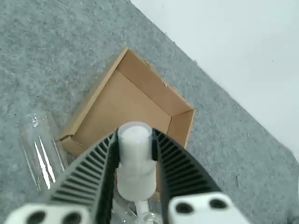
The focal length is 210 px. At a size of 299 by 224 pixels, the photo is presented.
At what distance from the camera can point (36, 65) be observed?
0.870 ft

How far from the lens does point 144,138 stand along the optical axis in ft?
0.409

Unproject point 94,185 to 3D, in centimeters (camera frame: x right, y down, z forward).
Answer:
(-2.1, 2.9, 8.6)

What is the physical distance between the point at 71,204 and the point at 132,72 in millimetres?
295

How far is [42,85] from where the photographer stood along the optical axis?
26.3cm

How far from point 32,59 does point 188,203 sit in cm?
26.4

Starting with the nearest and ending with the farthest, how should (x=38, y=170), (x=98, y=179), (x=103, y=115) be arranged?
(x=98, y=179)
(x=38, y=170)
(x=103, y=115)

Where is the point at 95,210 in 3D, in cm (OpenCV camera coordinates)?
(-1.8, 3.4, 7.5)

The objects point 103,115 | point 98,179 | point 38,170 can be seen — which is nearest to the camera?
point 98,179

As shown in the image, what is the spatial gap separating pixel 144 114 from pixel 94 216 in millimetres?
302

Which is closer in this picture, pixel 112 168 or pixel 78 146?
pixel 112 168

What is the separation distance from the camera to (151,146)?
0.422ft

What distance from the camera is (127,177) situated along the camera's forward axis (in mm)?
136

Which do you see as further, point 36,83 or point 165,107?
point 165,107

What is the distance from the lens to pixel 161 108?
403 millimetres

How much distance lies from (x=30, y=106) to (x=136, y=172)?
0.577 feet

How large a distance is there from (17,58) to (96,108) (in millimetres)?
117

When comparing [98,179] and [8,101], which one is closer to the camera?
[98,179]

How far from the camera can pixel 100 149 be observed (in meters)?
0.112

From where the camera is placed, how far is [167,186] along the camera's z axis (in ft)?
0.285

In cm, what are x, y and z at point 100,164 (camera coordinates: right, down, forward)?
(-2.2, 2.4, 10.0)

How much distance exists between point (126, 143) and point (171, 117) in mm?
298

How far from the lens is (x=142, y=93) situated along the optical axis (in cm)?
38.2
